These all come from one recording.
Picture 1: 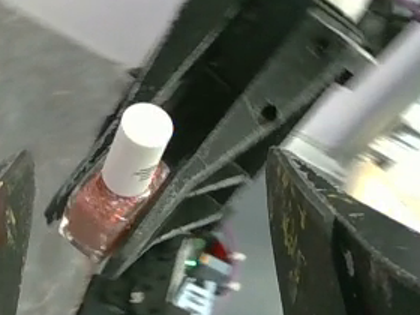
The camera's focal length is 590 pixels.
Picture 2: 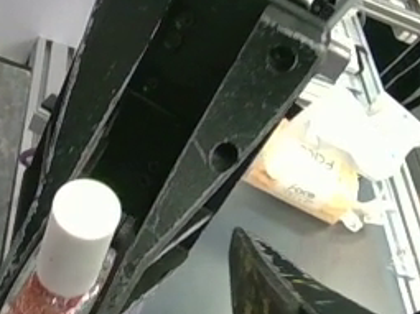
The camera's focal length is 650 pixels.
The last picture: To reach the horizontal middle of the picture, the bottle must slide right.
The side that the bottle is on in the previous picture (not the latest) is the left.
